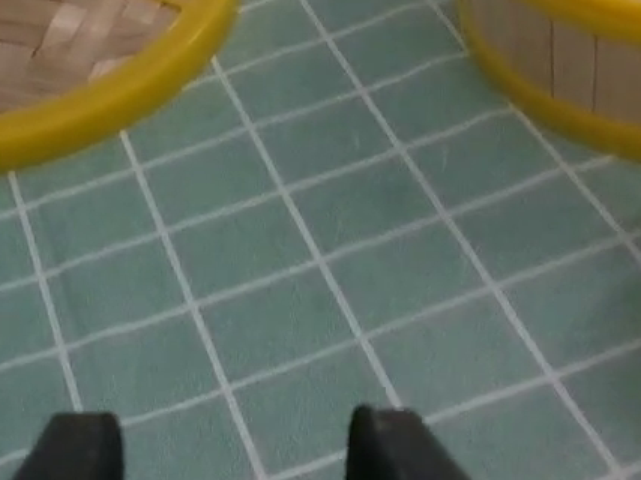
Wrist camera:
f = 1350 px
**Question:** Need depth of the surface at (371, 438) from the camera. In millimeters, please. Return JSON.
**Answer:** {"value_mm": 116}

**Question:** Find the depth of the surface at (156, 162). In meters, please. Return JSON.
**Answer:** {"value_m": 0.543}

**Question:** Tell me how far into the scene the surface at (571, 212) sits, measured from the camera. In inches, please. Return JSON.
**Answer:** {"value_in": 19.7}

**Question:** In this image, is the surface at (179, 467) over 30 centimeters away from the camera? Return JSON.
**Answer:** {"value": true}

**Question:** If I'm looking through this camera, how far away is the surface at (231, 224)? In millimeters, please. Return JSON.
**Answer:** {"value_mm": 514}

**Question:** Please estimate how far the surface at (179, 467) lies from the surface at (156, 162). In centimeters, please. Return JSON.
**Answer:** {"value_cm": 15.0}

